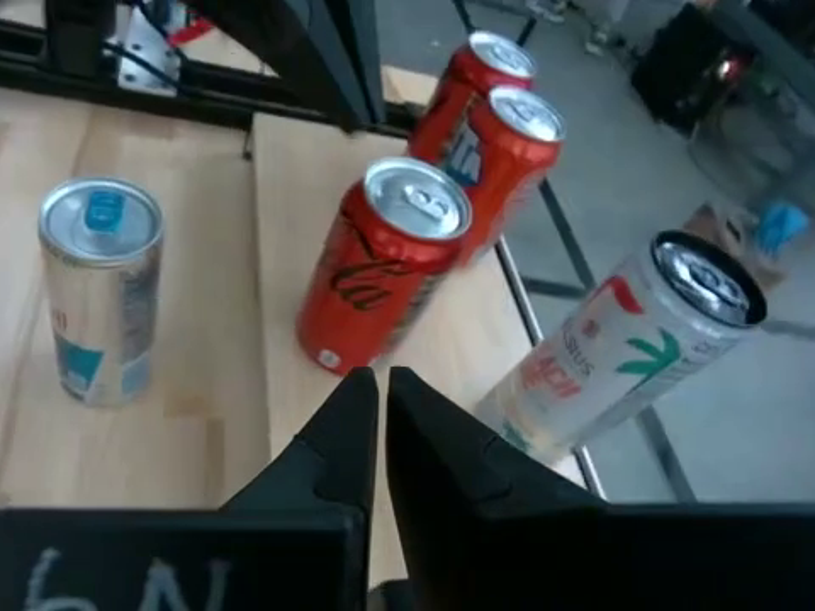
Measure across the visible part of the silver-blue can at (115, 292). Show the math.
Physical span: about 4.8 cm
Opposite edges: (48, 292), (158, 292)
Apparent span = 158 - 48 = 110 px
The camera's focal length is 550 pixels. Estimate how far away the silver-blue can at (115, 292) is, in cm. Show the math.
Depth = focal length * physical span / apparent span = 550 * 4.8 / 110 = 24.0 cm
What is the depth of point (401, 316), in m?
0.284
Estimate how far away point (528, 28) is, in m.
3.094
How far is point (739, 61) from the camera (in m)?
2.732
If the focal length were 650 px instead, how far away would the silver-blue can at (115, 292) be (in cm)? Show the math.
Depth = focal length * physical span / apparent span = 650 * 4.8 / 110 = 28.4 cm
